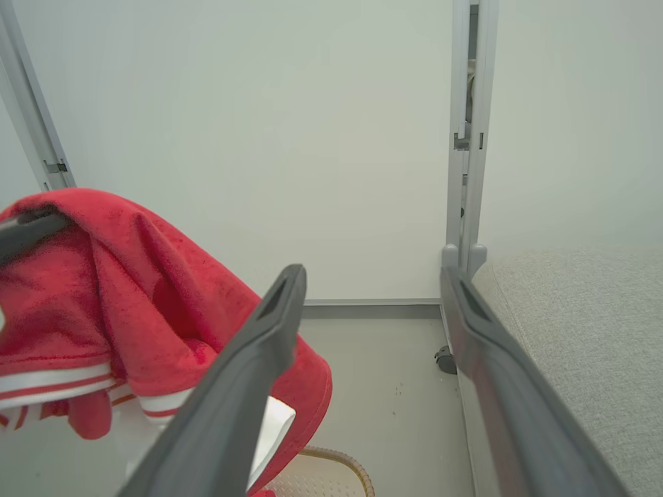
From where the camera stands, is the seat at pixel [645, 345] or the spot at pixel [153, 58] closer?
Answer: the seat at pixel [645, 345]
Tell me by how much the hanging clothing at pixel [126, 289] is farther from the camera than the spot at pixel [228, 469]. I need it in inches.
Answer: 4.6 inches
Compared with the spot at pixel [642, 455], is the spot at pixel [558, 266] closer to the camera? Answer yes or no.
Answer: no
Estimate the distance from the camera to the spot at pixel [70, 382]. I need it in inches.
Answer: 6.7 inches
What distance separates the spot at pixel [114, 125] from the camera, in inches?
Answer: 33.1 inches
